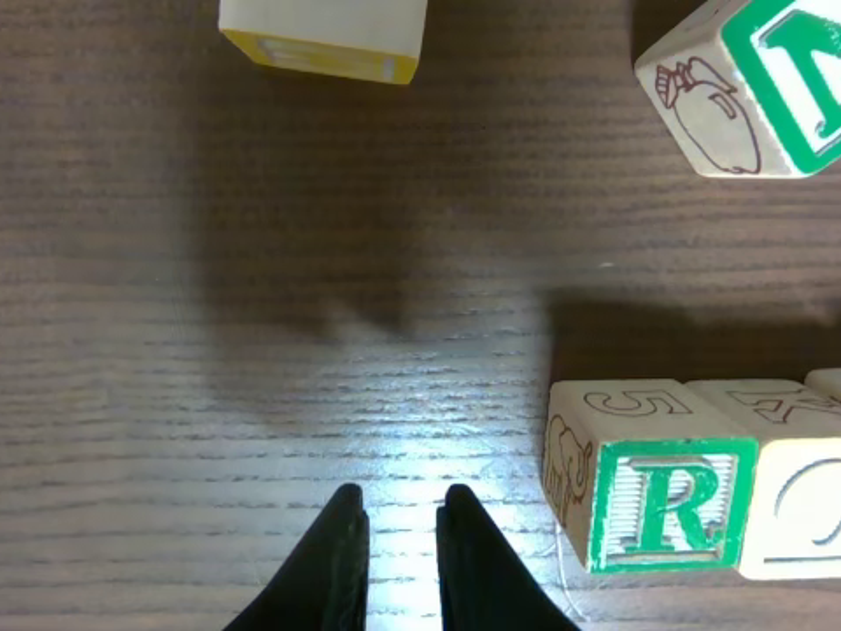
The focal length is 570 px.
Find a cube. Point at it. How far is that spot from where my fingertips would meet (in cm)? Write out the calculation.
Where the fingertips would meet: pixel (391, 517), depth ≈ 9.5 cm
Cube: pixel (836, 463), depth ≈ 10.3 cm
Forward = object depth − fingertip depth = 10.3 − 9.5 = 0.8 cm
Right of the fingertips ≈ 8.1 cm
Down from the fingertips ≈ -0.7 cm
Distance = √(forward² + right² + down²) = √(0.8² + 8.1² + (-0.7)²) = 8.2 cm
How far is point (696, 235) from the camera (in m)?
0.122
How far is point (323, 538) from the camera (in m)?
0.076
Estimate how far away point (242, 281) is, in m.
0.120
